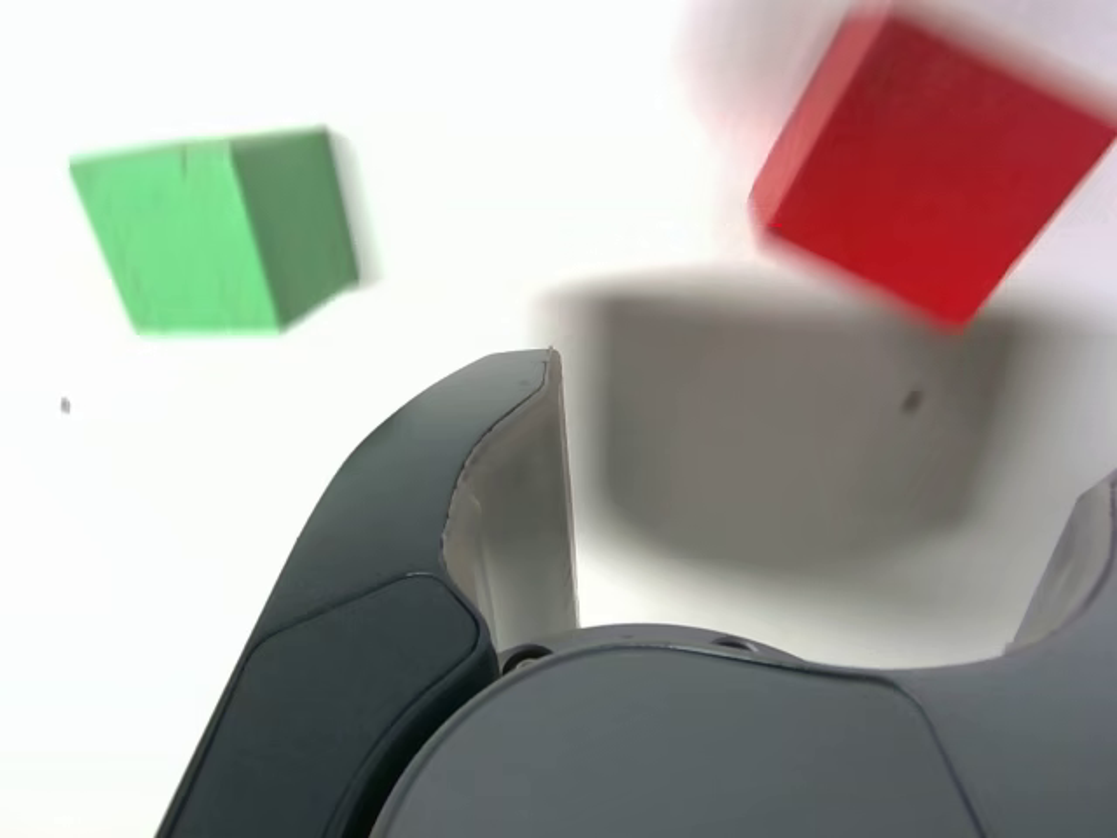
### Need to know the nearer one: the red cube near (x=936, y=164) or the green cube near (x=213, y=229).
red cube

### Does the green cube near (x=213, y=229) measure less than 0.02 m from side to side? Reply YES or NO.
NO

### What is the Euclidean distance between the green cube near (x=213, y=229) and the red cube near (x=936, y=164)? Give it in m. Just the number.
0.136

